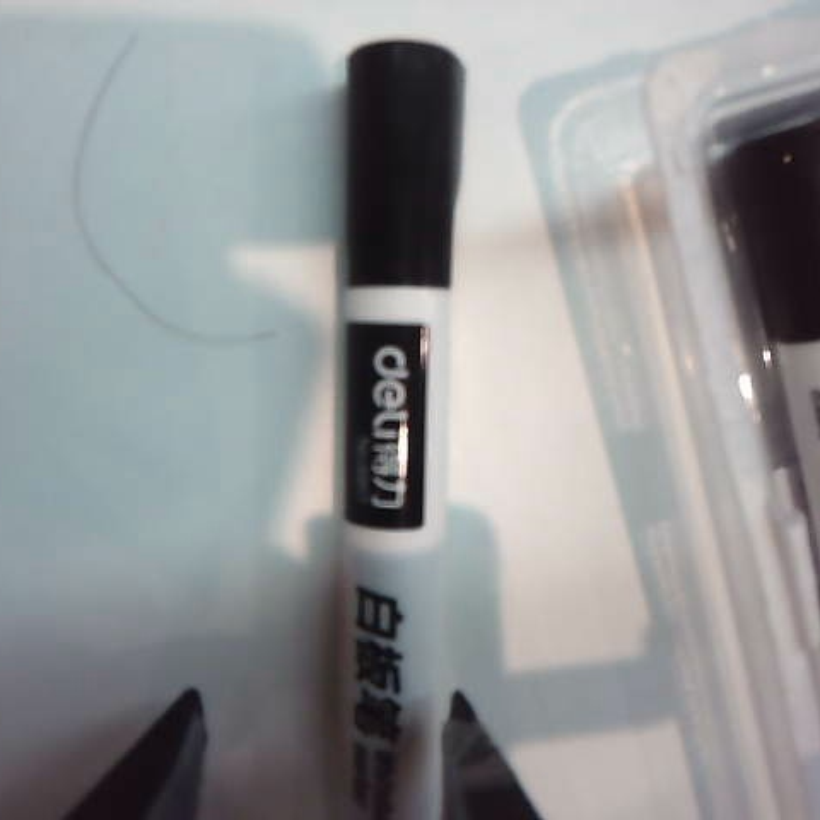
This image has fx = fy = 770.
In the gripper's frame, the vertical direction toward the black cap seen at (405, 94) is up.
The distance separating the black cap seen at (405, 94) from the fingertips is 8 cm.
